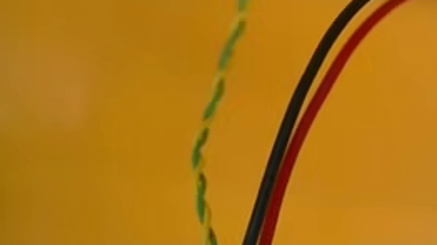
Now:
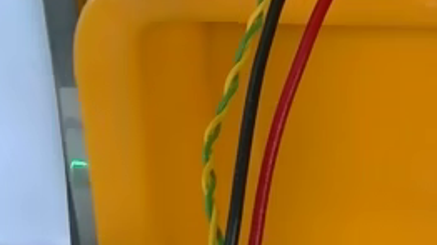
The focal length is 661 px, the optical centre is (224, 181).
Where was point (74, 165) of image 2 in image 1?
out of view
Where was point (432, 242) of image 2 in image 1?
[93, 194]
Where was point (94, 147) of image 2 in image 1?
out of view
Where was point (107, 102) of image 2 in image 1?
out of view
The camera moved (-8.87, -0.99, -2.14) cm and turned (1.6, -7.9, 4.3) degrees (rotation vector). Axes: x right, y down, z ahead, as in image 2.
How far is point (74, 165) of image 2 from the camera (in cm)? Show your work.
Same point in image 1: out of view, so can't triangulate
Estimated depth: about 22.4 cm
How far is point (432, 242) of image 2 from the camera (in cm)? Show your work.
Same point in image 1: (93, 194)
Lens distortion: small
With the camera's turn undone = (93, 194) rotated by (-1.6, 7.9, -4.3) degrees = (188, 218)
Parallax in x = 188 - 432 = -244 px
Pixels from centre = 188 - 224 = -36 px
Depth = (focal length * move right - pixels from centre * move ahead) / parallax = (661 * (-8.87) - (-36) * (-2.14)) / (-244) = (-5863.07 - 77.04) / (-244) = -5940.11 / (-244) = 24.3 cm
